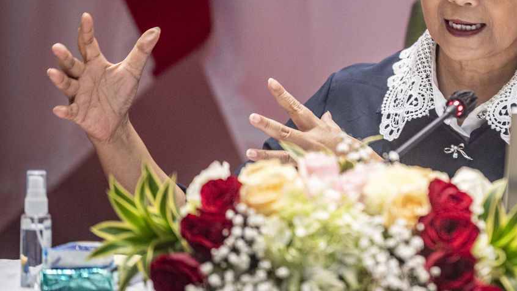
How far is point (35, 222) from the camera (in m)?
4.839
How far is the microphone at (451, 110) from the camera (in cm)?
476.9
